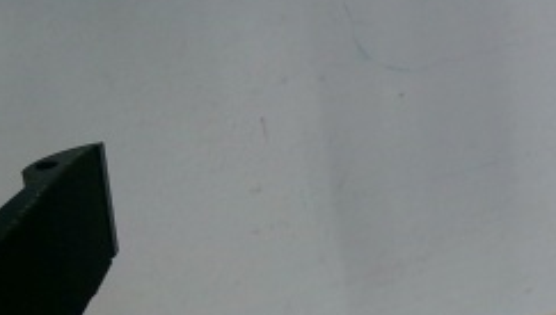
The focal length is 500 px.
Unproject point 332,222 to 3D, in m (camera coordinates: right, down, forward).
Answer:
(0.035, 0.041, 0.321)

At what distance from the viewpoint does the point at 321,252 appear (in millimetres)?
327

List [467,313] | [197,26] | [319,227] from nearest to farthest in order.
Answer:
1. [197,26]
2. [319,227]
3. [467,313]

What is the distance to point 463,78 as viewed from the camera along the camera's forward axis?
0.297 metres

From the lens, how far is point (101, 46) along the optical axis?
11.07 inches

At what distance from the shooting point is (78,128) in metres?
0.295

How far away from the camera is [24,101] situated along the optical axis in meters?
0.289

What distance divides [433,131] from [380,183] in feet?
0.152

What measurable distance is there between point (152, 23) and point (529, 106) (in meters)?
0.234

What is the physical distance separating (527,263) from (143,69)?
282mm

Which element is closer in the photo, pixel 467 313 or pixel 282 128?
pixel 282 128

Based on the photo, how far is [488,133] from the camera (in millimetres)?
308

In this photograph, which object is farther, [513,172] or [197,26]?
[513,172]

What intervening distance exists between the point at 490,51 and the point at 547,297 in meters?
0.182

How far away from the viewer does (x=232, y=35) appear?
28.3 centimetres

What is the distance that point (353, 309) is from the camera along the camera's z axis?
1.120 ft

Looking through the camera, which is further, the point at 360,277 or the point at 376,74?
the point at 360,277

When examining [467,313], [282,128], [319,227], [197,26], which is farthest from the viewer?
[467,313]

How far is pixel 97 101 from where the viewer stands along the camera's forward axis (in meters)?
0.290

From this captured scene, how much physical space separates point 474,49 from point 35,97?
0.260m

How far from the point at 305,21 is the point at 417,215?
0.472 feet

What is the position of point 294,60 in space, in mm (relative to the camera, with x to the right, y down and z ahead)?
(10, -57, 289)

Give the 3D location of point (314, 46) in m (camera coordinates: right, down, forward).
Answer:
(0.022, -0.065, 0.287)
